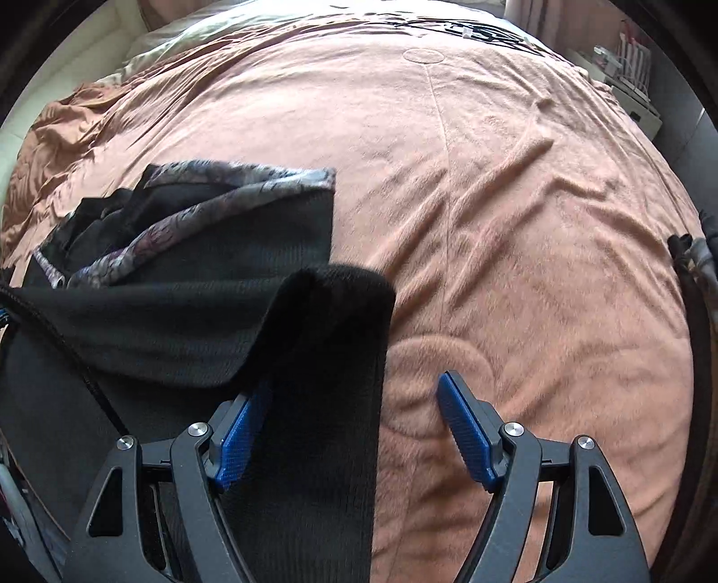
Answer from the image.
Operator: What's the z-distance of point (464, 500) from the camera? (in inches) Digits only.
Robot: 3.7
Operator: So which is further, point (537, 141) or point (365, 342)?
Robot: point (537, 141)
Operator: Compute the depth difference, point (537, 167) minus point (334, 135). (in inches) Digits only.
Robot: -1.6
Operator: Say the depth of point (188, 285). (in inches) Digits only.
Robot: 5.2
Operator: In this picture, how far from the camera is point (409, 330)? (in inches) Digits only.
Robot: 5.0
